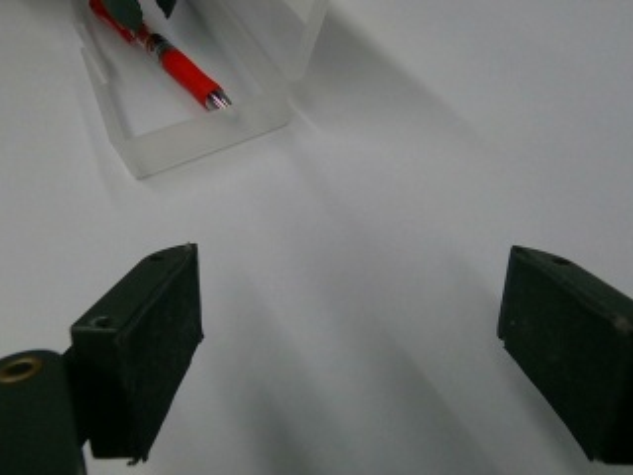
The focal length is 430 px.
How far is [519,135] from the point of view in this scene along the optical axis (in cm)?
17.7

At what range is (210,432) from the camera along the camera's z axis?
0.117 meters

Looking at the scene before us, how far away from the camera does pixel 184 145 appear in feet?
0.557

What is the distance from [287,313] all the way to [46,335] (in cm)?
7.7

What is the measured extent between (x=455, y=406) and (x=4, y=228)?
16.9 centimetres

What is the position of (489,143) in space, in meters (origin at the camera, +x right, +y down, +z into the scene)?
(0.070, -0.038, 0.175)

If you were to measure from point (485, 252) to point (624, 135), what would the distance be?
8.7 centimetres

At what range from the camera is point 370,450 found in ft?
0.372

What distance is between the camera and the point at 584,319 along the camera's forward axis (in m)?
0.072

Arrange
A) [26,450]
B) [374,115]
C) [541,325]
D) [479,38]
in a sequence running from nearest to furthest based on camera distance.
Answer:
[26,450], [541,325], [374,115], [479,38]

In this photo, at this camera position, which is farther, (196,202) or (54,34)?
(54,34)

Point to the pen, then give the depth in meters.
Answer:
(188, 74), 0.189 meters

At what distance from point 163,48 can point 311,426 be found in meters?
0.176

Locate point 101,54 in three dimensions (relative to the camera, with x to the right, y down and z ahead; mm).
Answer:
(-112, -96, 221)

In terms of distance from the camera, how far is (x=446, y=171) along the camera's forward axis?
0.549 feet

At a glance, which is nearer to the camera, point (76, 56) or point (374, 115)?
point (374, 115)

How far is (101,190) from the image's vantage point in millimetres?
168

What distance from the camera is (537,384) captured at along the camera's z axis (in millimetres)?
86
